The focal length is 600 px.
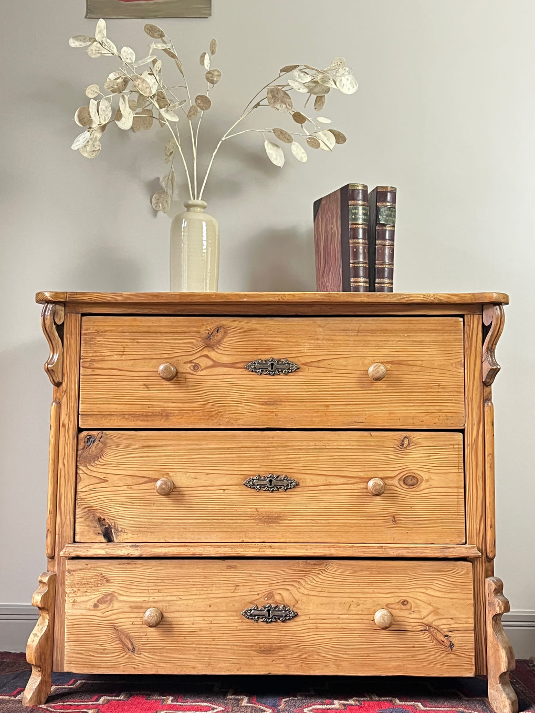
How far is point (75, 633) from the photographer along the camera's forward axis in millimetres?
1182

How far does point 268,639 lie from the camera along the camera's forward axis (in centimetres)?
118

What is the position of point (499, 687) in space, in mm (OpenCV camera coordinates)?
(452, 645, 1170)

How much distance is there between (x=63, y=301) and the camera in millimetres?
1209

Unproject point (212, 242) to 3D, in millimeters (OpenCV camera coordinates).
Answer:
(-133, -275, 1441)

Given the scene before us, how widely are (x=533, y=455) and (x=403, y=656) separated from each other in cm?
72

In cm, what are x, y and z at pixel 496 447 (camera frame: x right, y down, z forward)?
(63, 25, 164)

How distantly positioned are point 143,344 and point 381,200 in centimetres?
63

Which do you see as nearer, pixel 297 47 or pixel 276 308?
pixel 276 308

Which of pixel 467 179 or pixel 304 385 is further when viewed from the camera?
pixel 467 179

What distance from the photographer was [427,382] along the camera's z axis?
1224 millimetres

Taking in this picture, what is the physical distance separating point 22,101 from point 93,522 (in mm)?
1209

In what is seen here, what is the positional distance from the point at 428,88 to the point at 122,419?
125cm

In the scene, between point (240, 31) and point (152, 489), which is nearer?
point (152, 489)

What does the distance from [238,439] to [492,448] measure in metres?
0.52

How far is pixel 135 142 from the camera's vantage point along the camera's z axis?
1674mm

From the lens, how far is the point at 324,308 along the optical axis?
1.23 meters

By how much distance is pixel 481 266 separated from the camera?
166 cm

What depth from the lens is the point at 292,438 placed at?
1.21m

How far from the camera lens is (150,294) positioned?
1.20m

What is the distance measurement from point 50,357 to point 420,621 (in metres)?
0.91
